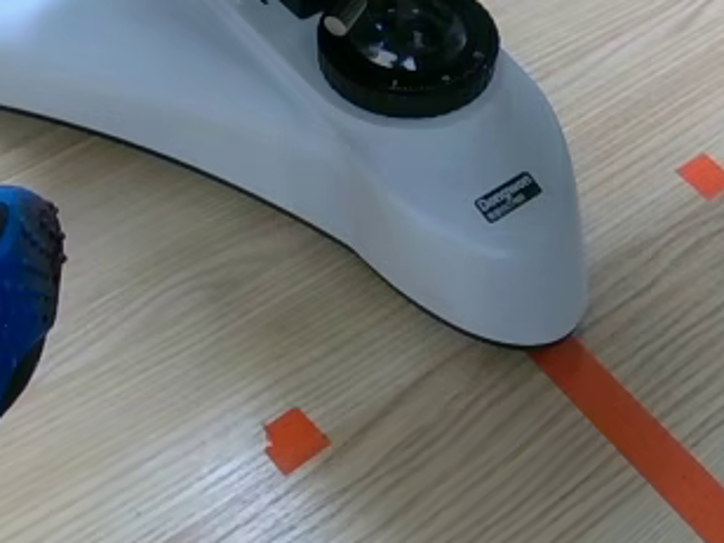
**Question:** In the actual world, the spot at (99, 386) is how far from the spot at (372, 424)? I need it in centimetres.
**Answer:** I get 9.9 cm.

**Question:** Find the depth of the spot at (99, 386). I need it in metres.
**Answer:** Its depth is about 0.334 m.

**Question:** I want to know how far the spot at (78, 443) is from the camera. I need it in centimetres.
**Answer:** About 32.1 cm from the camera.

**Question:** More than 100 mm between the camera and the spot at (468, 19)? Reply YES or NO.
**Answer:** YES.

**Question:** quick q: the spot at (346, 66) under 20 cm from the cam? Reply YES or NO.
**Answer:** NO.

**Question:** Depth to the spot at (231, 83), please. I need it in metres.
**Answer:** Close to 0.345 m.

